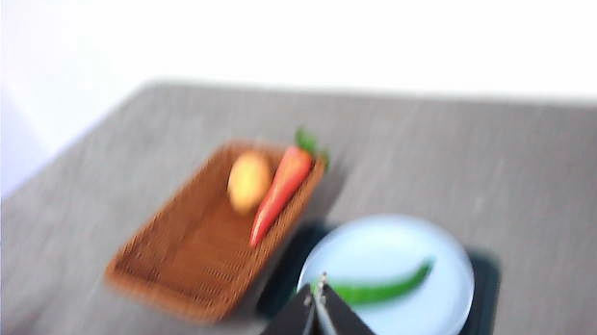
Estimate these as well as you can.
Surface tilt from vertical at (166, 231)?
roughly 13°
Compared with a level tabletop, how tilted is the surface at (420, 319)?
roughly 6°
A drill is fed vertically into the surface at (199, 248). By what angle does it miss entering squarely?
roughly 1°
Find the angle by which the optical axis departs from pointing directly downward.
roughly 53°
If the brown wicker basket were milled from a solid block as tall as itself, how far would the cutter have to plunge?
roughly 0.058 metres
